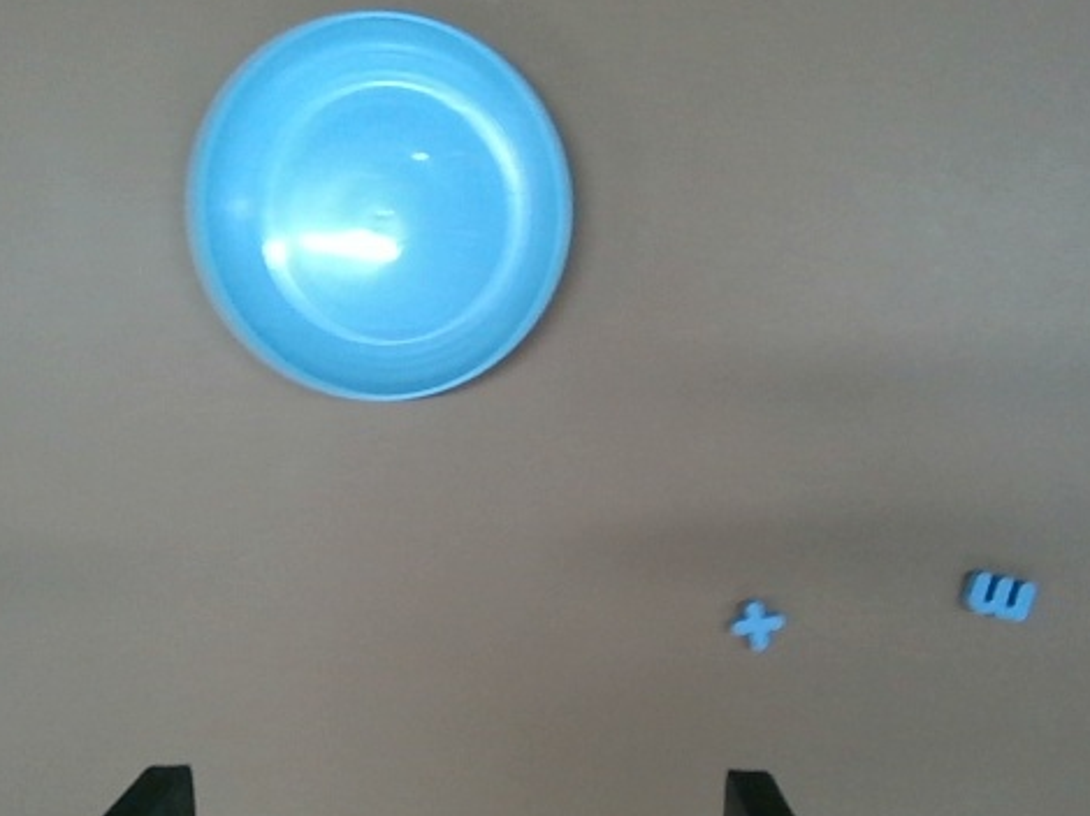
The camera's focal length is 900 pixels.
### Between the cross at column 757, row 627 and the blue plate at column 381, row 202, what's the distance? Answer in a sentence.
The straight-line distance between the cross at column 757, row 627 and the blue plate at column 381, row 202 is 0.33 m.

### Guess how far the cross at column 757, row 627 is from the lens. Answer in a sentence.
The cross at column 757, row 627 appears at a camera distance of 0.53 m.

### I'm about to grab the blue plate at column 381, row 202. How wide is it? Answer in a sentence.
Width-wise, the blue plate at column 381, row 202 comes in at 0.20 m.

